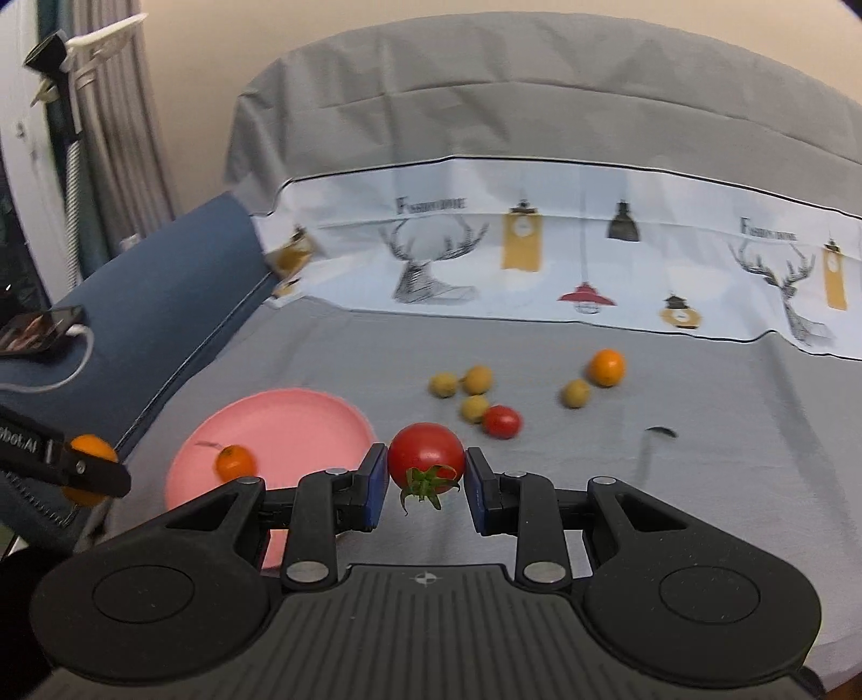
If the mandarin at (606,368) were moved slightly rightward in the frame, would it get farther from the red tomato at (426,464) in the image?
yes
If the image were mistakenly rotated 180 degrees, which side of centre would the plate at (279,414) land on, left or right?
right
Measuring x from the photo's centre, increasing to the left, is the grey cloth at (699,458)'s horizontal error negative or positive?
negative
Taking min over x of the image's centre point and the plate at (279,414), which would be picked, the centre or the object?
the object
